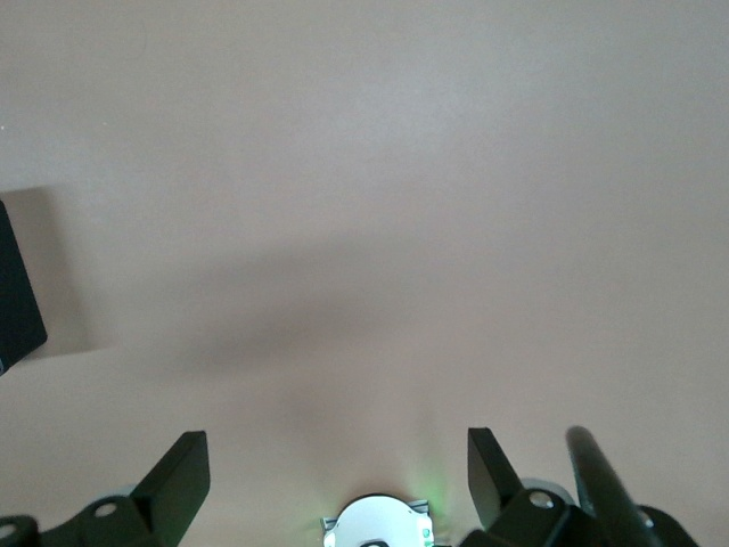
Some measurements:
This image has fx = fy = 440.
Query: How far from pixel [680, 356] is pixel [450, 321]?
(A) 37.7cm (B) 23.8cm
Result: (A)
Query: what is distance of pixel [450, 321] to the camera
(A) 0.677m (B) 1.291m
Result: (A)
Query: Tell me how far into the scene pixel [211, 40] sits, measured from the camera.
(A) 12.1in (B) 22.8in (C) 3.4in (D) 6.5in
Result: (B)
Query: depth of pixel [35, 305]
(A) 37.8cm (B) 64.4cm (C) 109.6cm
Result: (B)
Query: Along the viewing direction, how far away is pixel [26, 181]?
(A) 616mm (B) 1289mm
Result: (A)
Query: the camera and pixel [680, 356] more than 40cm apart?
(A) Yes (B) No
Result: (A)
